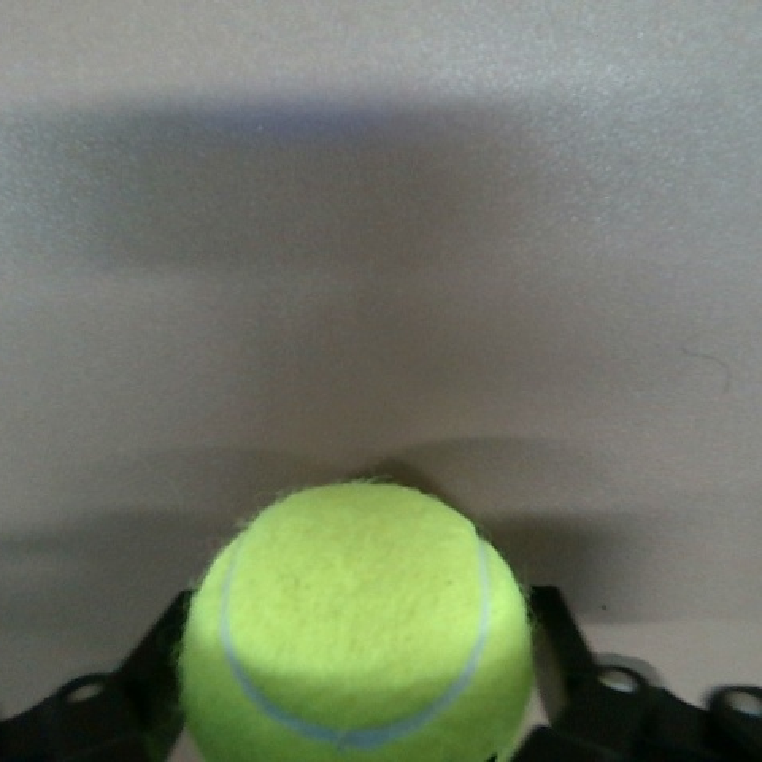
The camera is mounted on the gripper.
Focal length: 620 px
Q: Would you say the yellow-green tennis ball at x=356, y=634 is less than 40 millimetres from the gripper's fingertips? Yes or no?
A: no
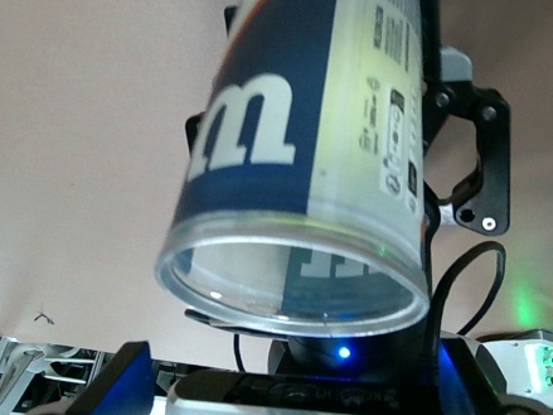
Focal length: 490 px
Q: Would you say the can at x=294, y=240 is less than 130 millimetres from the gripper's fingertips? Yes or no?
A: yes
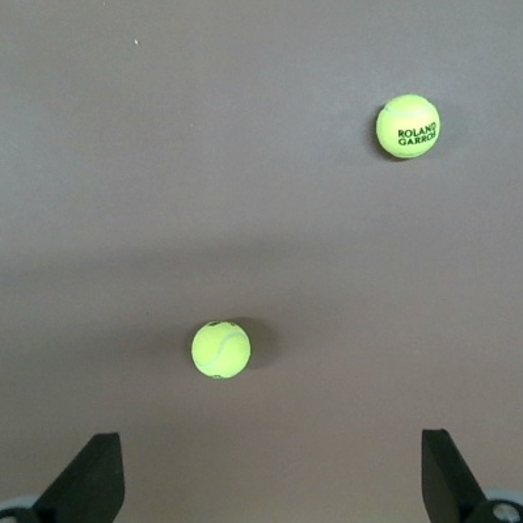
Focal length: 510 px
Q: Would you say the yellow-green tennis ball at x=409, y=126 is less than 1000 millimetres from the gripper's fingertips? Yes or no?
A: yes
